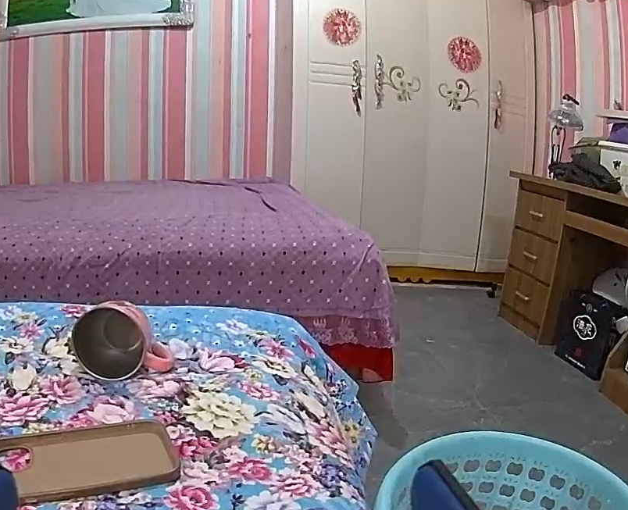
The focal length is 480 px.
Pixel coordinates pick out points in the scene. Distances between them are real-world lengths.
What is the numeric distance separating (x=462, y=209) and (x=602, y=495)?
8.409 ft

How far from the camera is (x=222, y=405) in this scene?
398 millimetres

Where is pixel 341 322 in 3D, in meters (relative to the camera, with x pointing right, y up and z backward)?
(0.072, -0.171, -1.222)

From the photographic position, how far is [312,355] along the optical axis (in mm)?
571

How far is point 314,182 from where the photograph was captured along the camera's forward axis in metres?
2.546

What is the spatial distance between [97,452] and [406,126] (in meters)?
2.536

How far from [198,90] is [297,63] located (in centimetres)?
80.2

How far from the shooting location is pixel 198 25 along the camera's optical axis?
109.32 inches

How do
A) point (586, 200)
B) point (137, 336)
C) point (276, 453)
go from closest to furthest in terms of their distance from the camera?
1. point (276, 453)
2. point (137, 336)
3. point (586, 200)

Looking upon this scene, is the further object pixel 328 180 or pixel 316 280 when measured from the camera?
pixel 328 180

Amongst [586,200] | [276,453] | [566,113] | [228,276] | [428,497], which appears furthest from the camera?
[566,113]

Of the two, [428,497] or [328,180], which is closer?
[428,497]

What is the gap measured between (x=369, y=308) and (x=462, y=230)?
1772 mm

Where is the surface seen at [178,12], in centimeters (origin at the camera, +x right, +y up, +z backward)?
(-76.9, 157.7, -271.2)

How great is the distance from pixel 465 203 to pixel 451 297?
1.896ft

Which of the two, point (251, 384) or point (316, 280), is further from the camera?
point (316, 280)

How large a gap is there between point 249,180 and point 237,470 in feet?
8.559

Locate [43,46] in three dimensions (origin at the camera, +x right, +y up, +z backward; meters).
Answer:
(-1.641, 1.428, -2.554)

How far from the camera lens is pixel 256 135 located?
302.3 cm

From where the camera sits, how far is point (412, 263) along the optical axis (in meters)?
2.786

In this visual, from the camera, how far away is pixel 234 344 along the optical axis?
1.726ft

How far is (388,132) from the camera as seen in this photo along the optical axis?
2.583m

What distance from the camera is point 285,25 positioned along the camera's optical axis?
2.609 metres
